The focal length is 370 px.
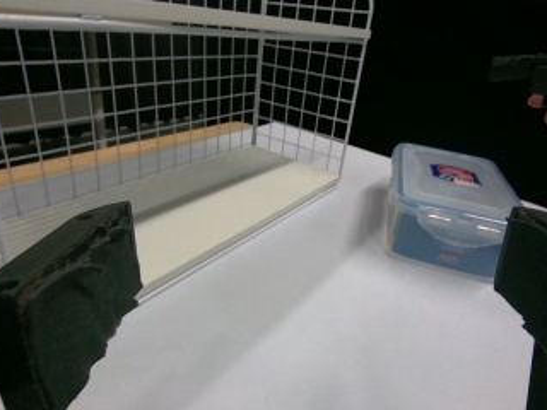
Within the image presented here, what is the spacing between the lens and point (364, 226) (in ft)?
1.381

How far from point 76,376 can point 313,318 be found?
236mm

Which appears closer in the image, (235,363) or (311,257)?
(235,363)

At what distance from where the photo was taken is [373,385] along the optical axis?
0.774 ft

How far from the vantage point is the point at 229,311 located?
283 millimetres

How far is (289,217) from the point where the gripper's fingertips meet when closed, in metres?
0.311

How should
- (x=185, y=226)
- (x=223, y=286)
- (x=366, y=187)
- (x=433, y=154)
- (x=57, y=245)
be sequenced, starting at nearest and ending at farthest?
(x=57, y=245)
(x=223, y=286)
(x=185, y=226)
(x=433, y=154)
(x=366, y=187)

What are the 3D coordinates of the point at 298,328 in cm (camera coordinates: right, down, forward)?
(1.8, 9.1, 27.3)

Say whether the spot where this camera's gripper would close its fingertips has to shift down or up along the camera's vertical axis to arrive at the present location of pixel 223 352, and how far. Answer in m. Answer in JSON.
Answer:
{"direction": "down", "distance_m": 0.097}

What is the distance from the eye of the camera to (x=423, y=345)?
0.270m

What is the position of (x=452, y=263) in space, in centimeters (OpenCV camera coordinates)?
(16.7, 5.5, 34.2)

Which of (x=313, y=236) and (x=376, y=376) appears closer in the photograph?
(x=376, y=376)

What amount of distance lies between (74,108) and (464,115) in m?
0.656

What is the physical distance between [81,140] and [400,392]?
1.563 ft

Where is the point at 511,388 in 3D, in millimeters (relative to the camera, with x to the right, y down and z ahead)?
(160, 123, 243)

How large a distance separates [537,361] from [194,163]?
1.505ft

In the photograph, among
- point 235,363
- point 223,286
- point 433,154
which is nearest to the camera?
point 235,363

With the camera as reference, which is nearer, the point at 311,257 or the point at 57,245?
the point at 57,245

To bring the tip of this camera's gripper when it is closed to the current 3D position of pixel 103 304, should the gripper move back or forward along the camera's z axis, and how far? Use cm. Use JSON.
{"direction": "back", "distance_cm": 3.9}

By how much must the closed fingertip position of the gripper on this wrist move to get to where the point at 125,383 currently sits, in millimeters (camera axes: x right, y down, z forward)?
(-100, 104, 109)

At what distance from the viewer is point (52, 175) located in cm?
43.2

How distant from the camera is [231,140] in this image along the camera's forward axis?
620 mm

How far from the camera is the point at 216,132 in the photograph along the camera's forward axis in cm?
64.6

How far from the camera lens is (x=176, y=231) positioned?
0.347m

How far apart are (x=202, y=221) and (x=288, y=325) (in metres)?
0.143

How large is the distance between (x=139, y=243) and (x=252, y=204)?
0.433 ft

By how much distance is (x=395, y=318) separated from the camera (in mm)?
293
